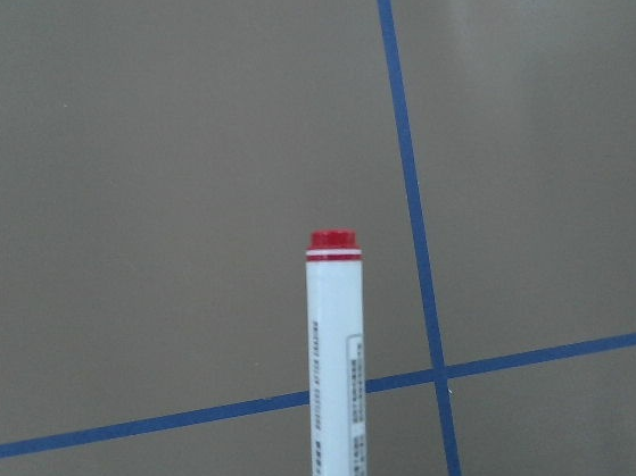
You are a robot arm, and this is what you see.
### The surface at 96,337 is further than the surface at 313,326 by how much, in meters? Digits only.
0.245

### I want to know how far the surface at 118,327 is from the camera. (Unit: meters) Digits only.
0.387

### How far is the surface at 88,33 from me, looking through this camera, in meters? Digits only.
0.388

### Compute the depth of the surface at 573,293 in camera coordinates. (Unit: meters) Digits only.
0.426

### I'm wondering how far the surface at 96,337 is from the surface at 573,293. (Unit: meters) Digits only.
0.371

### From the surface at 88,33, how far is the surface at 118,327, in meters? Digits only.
0.220

